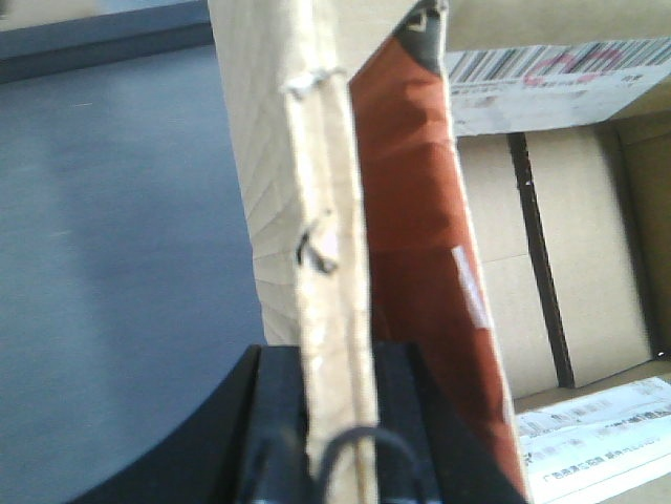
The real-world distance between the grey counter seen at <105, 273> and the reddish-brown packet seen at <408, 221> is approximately 517 millimetres.
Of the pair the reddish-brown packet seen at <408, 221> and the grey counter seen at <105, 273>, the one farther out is the grey counter.
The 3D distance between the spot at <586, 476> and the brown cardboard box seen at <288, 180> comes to 183 millimetres.
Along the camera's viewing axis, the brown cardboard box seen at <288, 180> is 91 millimetres out.
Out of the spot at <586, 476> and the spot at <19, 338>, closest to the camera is the spot at <586, 476>.
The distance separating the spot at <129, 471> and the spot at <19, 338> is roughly 532 millimetres.
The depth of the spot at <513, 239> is 279 millimetres.
